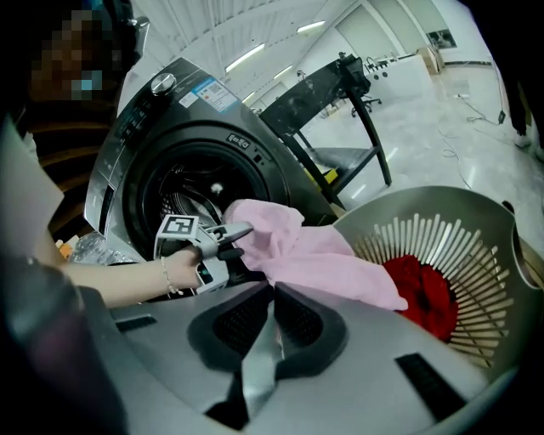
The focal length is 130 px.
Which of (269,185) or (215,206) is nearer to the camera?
(269,185)

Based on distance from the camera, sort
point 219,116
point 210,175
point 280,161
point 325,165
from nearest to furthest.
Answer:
1. point 219,116
2. point 280,161
3. point 210,175
4. point 325,165

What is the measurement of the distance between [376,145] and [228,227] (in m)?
0.896

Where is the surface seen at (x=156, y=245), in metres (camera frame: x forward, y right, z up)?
(0.176, -0.204, -0.047)

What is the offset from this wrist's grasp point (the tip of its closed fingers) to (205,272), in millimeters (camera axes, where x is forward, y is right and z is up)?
(80, -104, -33)

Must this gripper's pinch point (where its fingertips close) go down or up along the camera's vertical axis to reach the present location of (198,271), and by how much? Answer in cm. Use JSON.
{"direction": "down", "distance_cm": 3.3}

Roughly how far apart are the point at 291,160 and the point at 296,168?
29 millimetres

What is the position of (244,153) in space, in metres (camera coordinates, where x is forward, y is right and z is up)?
(0.312, -0.076, 0.174)

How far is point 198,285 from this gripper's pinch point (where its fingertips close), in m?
0.150

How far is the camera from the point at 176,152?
0.254 m

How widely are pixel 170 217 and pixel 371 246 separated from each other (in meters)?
0.428

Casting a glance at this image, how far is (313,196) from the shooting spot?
43.0 centimetres

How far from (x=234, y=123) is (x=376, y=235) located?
1.359 feet

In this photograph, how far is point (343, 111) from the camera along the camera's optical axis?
94.46 inches

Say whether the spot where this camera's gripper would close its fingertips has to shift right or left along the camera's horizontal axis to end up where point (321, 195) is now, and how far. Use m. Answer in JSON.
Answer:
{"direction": "right", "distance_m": 0.183}

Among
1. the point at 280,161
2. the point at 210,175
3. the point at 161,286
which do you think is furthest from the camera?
the point at 210,175

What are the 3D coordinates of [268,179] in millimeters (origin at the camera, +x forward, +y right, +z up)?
(359, -15, 114)

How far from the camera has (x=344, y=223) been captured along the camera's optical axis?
21.3 centimetres

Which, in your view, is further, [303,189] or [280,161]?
[303,189]

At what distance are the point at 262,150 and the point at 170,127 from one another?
0.241 meters

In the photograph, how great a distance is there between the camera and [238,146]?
0.300 meters

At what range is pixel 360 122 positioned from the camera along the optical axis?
65.09 inches

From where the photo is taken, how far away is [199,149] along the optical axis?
10.75 inches

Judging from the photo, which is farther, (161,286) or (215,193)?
(215,193)

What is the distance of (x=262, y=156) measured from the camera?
0.328m

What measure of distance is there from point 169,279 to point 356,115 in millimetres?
3370

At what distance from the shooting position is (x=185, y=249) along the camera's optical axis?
0.641 feet
